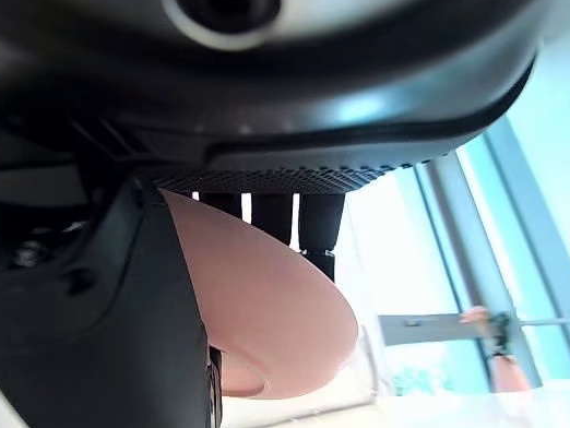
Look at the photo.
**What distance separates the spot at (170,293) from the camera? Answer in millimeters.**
63mm

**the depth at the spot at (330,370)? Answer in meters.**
0.105m

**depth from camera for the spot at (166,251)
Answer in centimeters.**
6.4cm

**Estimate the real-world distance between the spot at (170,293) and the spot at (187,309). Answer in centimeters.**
0.7cm

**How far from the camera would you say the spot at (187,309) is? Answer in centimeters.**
6.9cm

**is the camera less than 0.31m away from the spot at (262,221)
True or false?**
True

